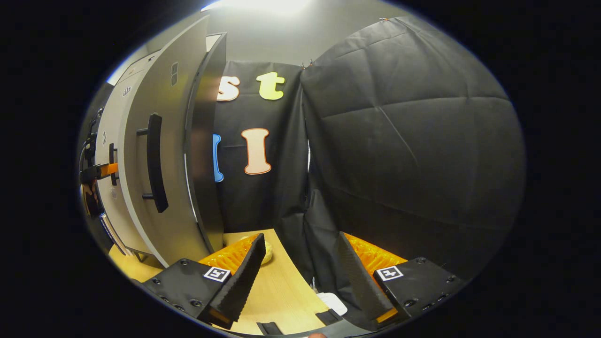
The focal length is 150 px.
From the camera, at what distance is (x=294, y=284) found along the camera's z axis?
417 millimetres

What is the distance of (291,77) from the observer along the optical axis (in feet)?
3.146

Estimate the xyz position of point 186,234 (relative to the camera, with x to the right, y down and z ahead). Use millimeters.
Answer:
(-286, 175, 258)

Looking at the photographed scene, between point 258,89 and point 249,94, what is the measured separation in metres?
0.081

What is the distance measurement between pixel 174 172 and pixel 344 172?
0.652 metres

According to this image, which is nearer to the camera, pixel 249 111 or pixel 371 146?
pixel 371 146

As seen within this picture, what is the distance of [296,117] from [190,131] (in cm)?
81.1

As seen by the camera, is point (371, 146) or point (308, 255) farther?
point (308, 255)

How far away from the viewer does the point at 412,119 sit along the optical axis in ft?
1.141

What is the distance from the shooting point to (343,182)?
2.335ft

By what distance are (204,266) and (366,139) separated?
1.967 ft

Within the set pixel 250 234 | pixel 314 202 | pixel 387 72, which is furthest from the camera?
pixel 314 202

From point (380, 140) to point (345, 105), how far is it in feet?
0.864

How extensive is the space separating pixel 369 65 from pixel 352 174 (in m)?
0.563

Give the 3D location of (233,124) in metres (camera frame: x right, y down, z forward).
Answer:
(-0.439, -0.347, 0.841)

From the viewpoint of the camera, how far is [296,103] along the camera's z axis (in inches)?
39.23

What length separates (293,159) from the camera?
3.350 ft

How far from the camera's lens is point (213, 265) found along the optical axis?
2.88 inches

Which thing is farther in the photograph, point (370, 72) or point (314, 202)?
point (314, 202)

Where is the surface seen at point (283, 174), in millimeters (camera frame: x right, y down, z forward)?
(-131, 20, 1033)

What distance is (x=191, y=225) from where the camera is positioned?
11.96 inches

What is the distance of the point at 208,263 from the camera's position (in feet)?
0.242

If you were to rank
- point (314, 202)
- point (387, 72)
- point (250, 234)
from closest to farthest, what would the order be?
point (387, 72)
point (250, 234)
point (314, 202)
